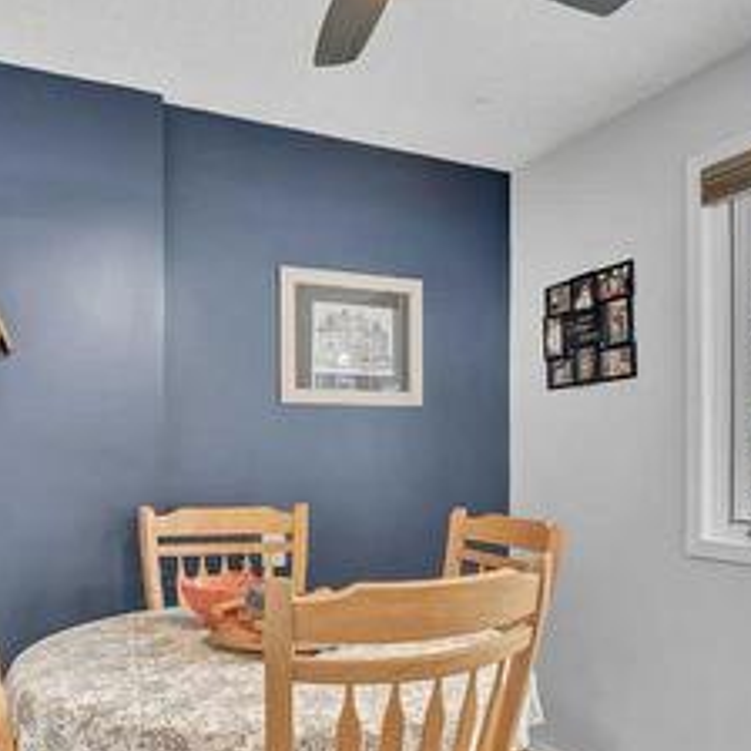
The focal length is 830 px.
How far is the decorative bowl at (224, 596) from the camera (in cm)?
191.9
